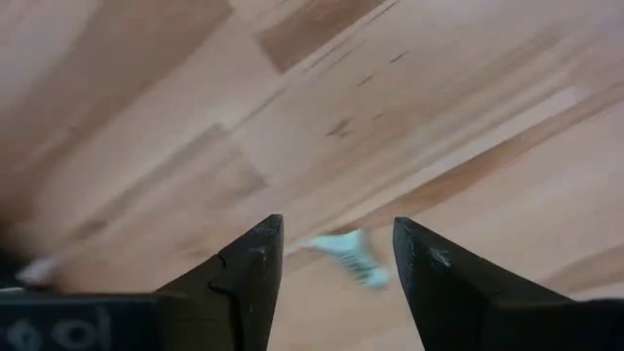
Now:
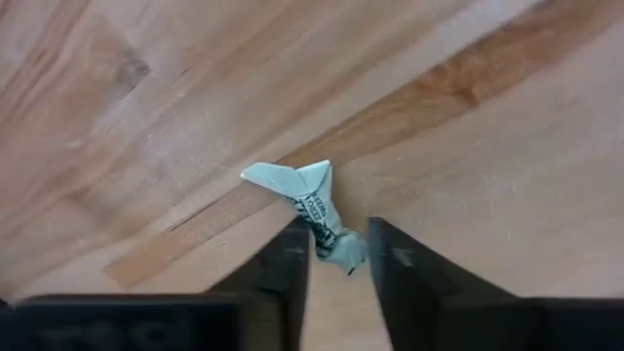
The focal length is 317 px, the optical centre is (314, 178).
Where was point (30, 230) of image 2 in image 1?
[165, 277]
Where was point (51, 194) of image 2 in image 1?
[191, 253]
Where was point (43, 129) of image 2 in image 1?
[201, 215]
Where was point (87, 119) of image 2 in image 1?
[232, 210]
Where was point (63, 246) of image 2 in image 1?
hidden
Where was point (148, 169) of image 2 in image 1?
hidden
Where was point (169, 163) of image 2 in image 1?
hidden
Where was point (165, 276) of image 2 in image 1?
hidden
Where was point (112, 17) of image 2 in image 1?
[264, 162]
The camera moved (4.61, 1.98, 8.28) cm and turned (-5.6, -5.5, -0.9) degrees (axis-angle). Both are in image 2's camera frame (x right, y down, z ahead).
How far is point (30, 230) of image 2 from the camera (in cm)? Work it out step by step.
Match in image 1: (165, 277)
Lens distortion: small
With the camera's turn undone = (165, 277) rotated by (5.6, 5.5, 0.9) degrees = (203, 239)
Shift in x = 203 - 30 = 173 px
Pixels from centre = 203 - 314 = -111 px
Depth = (focal length * move right - pixels from centre * move ahead) / shift = (317 * 4.61 - (-111) * 8.28) / 173 = (1461.37 - (-919.08)) / 173 = 2380.45 / 173 = 13.8 cm
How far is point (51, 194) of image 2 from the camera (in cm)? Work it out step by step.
Match in image 1: (191, 253)
Lens distortion: small
With the camera's turn undone = (191, 253) rotated by (5.6, 5.5, 0.9) degrees = (226, 217)
Shift in x = 226 - 51 = 175 px
Pixels from centre = 226 - 314 = -88 px
Depth = (focal length * move right - pixels from centre * move ahead) / shift = (317 * 4.61 - (-88) * 8.28) / 175 = (1461.37 - (-728.64)) / 175 = 2190.01 / 175 = 12.5 cm
